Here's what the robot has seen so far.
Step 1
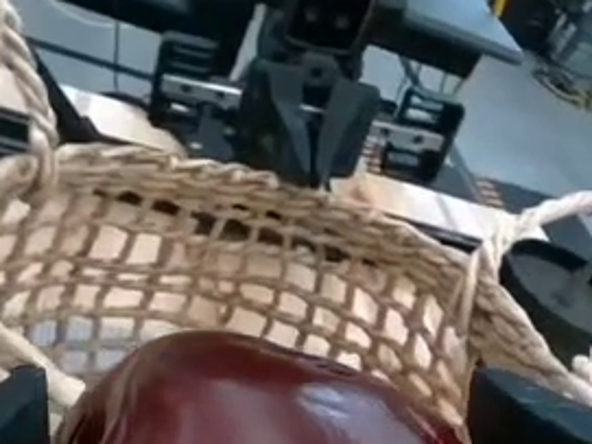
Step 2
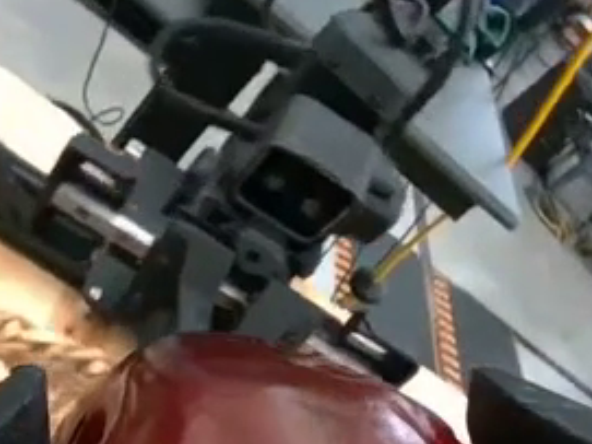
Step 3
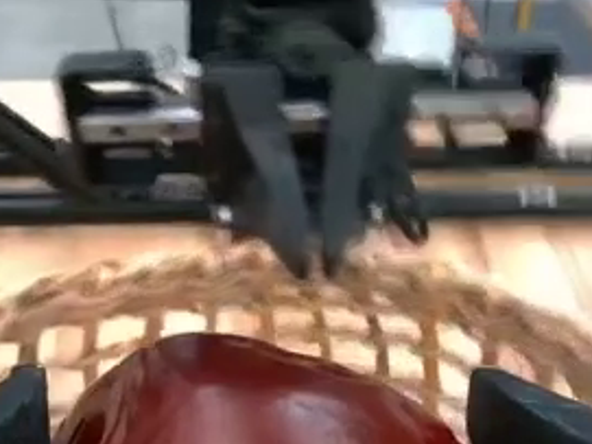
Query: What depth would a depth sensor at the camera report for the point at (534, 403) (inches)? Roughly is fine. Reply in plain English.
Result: The camera sees the point at (534, 403) at a depth of 4in.
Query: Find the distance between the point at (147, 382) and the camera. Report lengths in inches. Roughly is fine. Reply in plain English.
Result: The point at (147, 382) is at a depth of 4in.
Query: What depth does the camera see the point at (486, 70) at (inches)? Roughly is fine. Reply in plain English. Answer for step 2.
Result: The distance between the camera and the point at (486, 70) comes out to 48in.
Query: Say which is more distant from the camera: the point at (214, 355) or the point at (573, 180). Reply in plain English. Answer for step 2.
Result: Of the point at (214, 355) and the point at (573, 180), the more remote from the camera is the point at (573, 180).
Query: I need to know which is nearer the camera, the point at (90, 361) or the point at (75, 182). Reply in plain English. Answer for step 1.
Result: Comparing the point at (90, 361) with the point at (75, 182), the nearer to the camera is the point at (75, 182).
